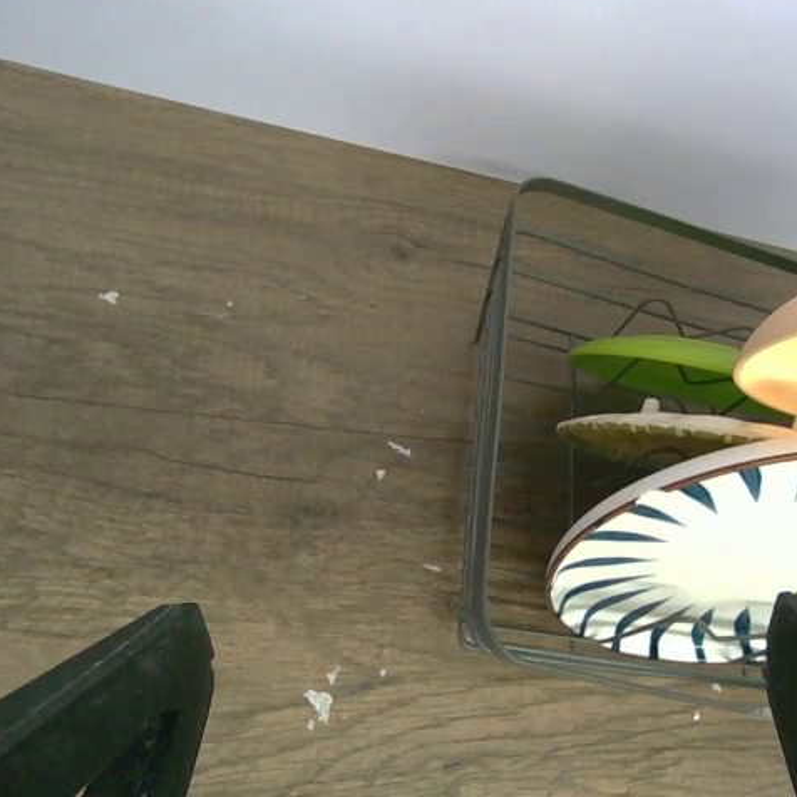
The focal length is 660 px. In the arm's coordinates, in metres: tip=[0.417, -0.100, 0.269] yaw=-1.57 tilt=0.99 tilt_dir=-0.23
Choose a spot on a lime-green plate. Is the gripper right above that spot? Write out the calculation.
Lime-green plate: pixel (680, 369)
Going straight down, the gripper lands at: (309, 728)
Gap right in the image ≈ 0.165 m
Gap up in the image ≈ 0.173 m
Image right, in the arm's axes = (cos(yaw), sin(yaw)) = (cos(-1.57), sin(-1.57)) = (0.001, -1.000)
Image up, in the arm's axes = (-sin(yaw), cos(yaw)) = (1.000, 0.001)
Move = gap right · image right + gap up · image up = 0.165 · (0.001, -1.000) + 0.173 · (1.000, 0.001) = (0.173, -0.165) m
Goal = tip + move = (0.417, -0.100) + (0.173, -0.165) = (0.590, -0.265) m
Length of the move = √(0.173² + (-0.165)²) = 0.239 m
Lined up (within 0.02 m)? 0.239 ≥ 0.02, so no
